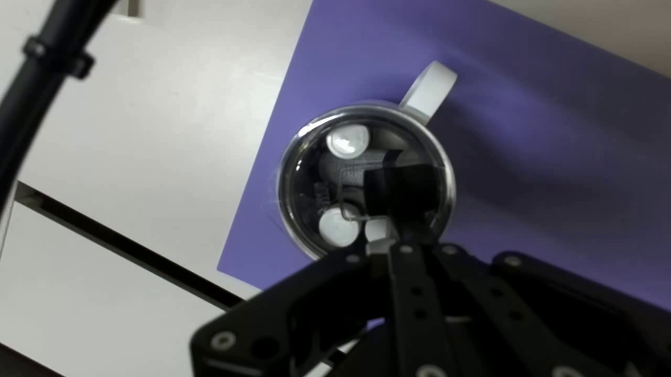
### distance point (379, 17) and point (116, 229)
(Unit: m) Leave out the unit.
0.276

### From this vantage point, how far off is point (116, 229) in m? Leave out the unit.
0.333

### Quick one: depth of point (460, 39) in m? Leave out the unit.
0.250

